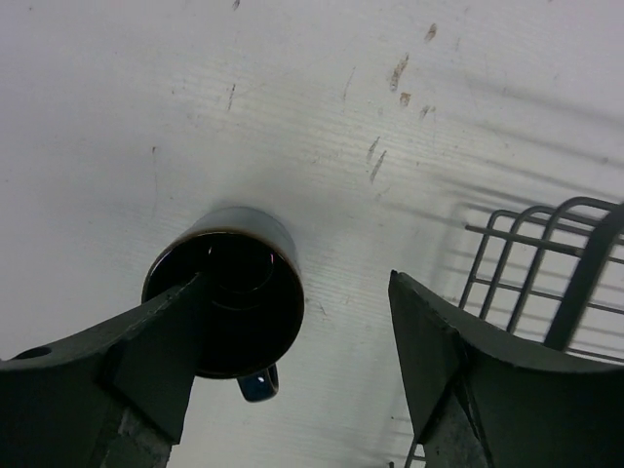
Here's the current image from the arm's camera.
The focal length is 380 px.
dist the spot at pixel (x=286, y=423) to the spot at pixel (x=31, y=355)?
(a) 0.03 metres
(b) 0.06 metres
(c) 0.11 metres
(d) 0.21 metres
(d)
What's the distance between the spot at pixel (x=292, y=218) and the spot at pixel (x=10, y=306)?
(a) 0.17 metres
(b) 0.10 metres
(a)
Need depth of the spot at pixel (x=370, y=172) from the camera.
(a) 0.22 metres
(b) 0.14 metres
(a)
What distance is there between the spot at pixel (x=80, y=119) and the spot at pixel (x=351, y=176)?
(a) 0.39 metres
(b) 0.09 metres
(c) 0.15 metres
(d) 0.24 metres
(c)
